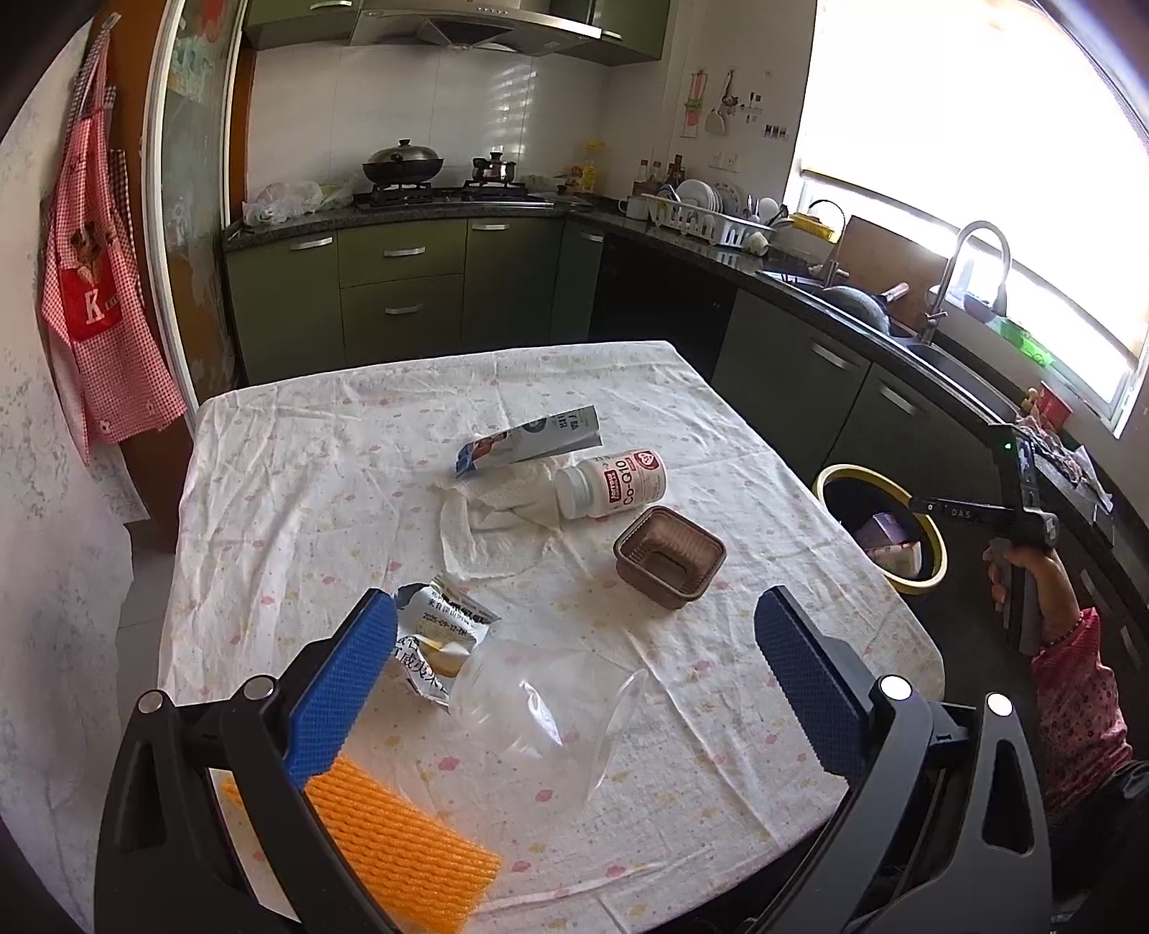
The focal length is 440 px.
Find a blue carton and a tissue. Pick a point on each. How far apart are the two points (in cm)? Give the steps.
Blue carton: pixel (532, 450), depth ≈ 36.2 cm
Tissue: pixel (496, 525), depth ≈ 33.1 cm
Difference across the image ≈ 6.4 cm
Depth difference = 36.2 − 33.1 = 3.1 cm
Total distance = √(difference across the image² + depth difference²) = √(6.4² + 3.1²) = 7.1 cm
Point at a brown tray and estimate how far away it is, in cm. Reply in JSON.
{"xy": [672, 565], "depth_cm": 32.9}
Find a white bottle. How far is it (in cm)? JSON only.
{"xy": [611, 482], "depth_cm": 33.2}
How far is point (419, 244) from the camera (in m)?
1.329
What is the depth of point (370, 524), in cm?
31.7
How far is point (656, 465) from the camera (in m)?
0.349
